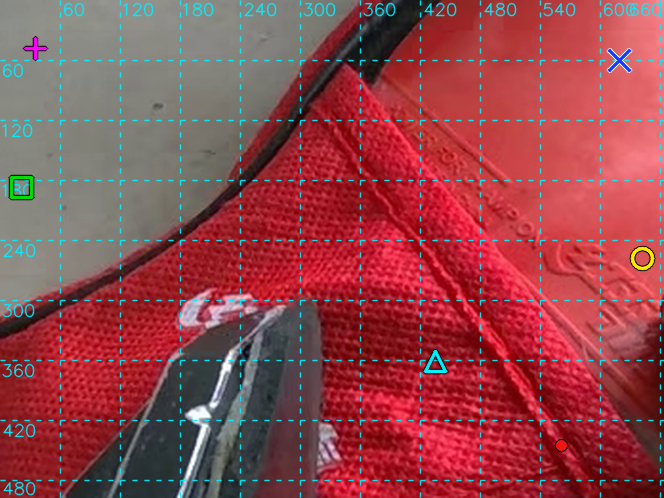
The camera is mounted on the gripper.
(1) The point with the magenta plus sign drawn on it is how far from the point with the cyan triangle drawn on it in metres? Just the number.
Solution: 0.125
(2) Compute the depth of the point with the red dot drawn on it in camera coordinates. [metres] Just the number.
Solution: 0.092
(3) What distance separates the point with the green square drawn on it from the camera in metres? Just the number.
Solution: 0.155
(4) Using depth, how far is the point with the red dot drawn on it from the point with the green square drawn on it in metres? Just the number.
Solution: 0.116
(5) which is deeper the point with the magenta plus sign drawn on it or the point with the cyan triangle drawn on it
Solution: point with the magenta plus sign drawn on it
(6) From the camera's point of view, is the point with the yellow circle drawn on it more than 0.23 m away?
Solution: No.
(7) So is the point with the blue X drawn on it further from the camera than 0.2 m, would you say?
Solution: No.
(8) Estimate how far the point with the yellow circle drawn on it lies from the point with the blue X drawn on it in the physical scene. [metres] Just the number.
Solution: 0.038
